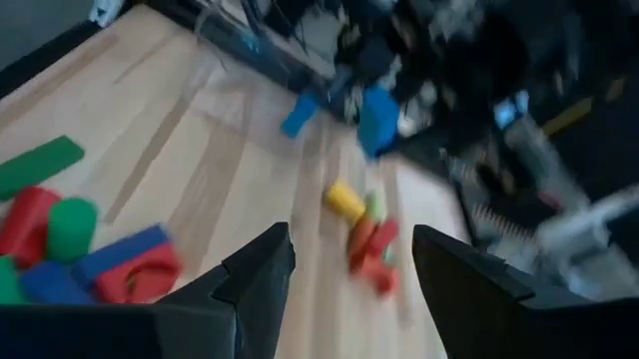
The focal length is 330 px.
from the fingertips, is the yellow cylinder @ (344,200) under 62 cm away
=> yes
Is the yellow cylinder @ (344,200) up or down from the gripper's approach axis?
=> down
